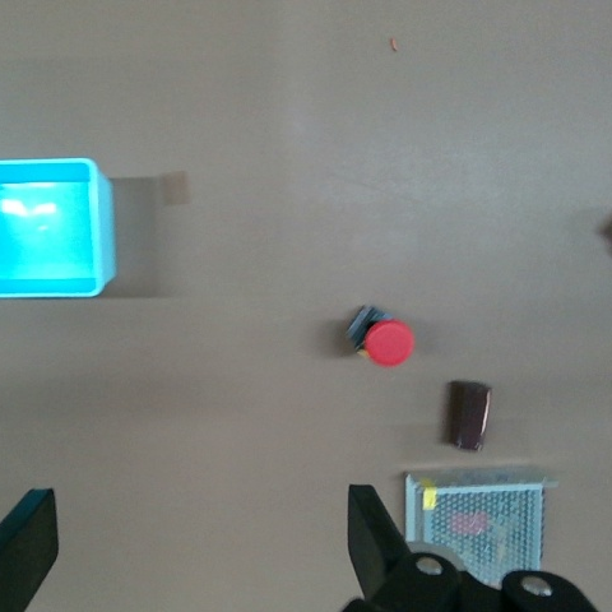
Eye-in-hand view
Estimate the gripper-frame move that brings the fingertips to the red button. (in mm) A rough figure will do. Spell it out. Right by one hundred twenty-nine millimetres / up by nineteen millimetres / forward by two hundred twenty-nine millimetres.
need to line up on the cyan box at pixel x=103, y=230, how much each way
(in mm) A rough figure will do. Spell it out. Left by one hundred one millimetres / up by one hundred eight millimetres.
What distance along the pointing axis separates the jaws from the cyan box in mm? A rough figure will do. Spell it out. Two hundred fifty-nine millimetres.
